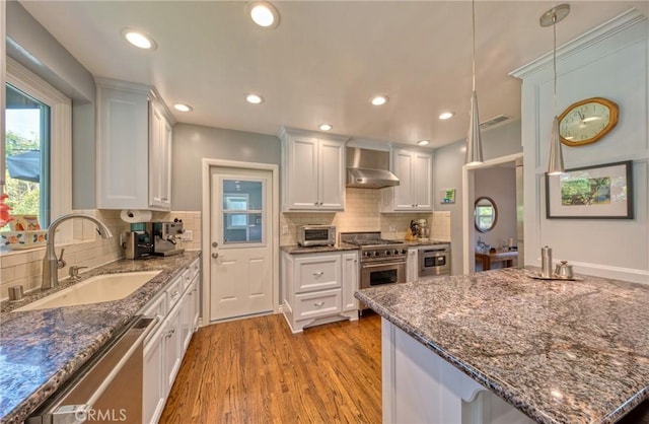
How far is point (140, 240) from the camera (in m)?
2.24
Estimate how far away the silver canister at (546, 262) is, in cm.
141.8
